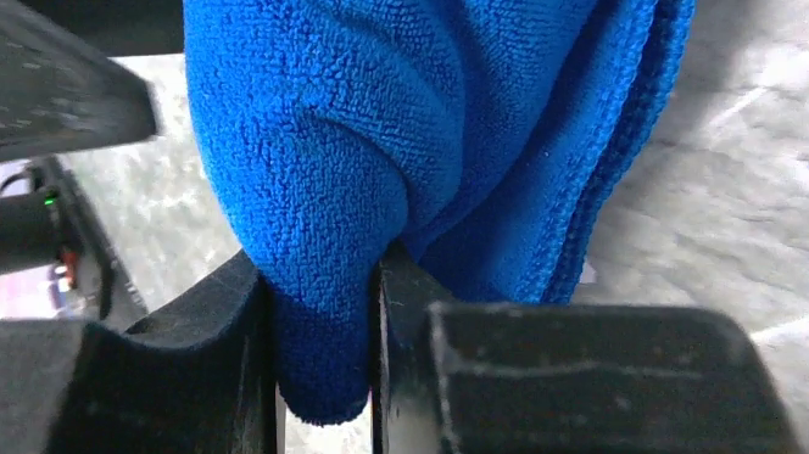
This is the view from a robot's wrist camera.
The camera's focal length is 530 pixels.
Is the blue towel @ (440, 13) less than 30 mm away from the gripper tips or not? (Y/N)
N

